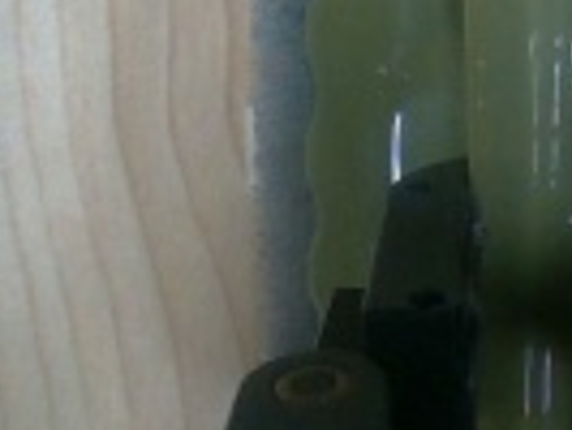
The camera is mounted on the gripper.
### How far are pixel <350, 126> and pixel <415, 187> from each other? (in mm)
16 mm.

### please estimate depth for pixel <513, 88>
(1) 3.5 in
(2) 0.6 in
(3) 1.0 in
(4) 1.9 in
(1)

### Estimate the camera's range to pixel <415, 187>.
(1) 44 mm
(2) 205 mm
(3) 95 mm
(3)

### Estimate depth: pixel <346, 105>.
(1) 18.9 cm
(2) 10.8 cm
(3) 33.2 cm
(2)

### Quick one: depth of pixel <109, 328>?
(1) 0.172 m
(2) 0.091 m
(1)

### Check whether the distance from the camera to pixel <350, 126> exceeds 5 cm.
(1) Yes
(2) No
(1)

